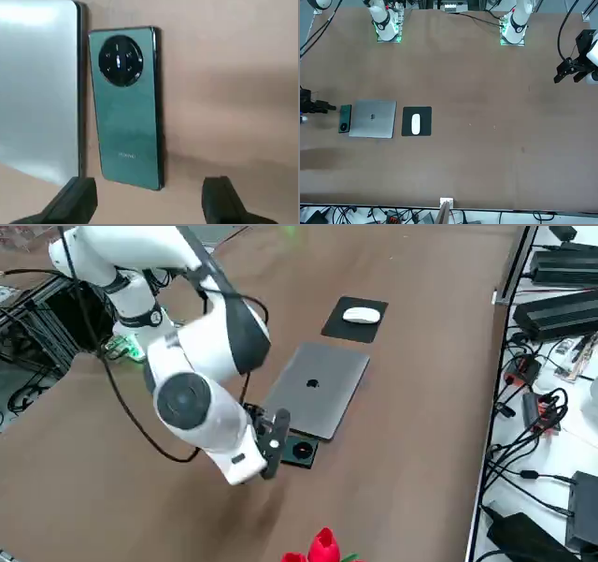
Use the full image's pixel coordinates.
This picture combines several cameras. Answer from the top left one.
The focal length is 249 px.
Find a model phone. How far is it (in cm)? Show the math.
Pixel: (128, 106)
Edges: (124, 27), (128, 183)
Apparent size = √((128 - 124)² + (183 - 27)²) = 156 px
Physical size ≈ 15.6 cm
Distance from the camera = focal length × physical size / apparent size = 249 × 15.6 / 156 = 24.9 cm
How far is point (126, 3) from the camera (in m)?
0.229
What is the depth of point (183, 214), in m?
0.255
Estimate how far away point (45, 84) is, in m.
0.272
